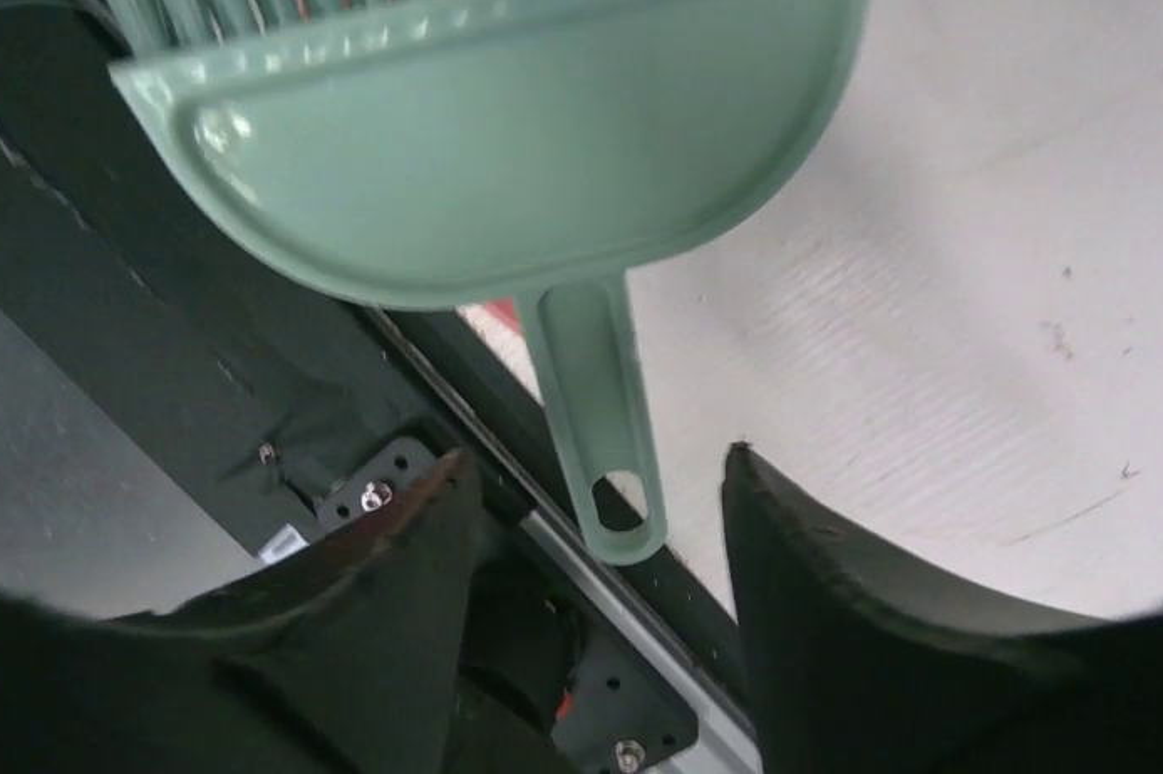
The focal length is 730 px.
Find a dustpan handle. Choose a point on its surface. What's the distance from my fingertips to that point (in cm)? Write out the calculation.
Where the fingertips would meet: pixel (601, 465), depth ≈ 14.9 cm
Dustpan handle: pixel (573, 317), depth ≈ 14.3 cm
Forward = object depth − fingertip depth = 14.3 − 14.9 = -0.6 cm
Right of the fingertips ≈ -0.5 cm
Down from the fingertips ≈ -3.0 cm
Total distance = √(forward² + right² + down²) = √((-0.6)² + (-0.5)² + (-3.0)²) = 3.1 cm
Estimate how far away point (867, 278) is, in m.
0.26
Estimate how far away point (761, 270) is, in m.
0.27
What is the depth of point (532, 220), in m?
0.13
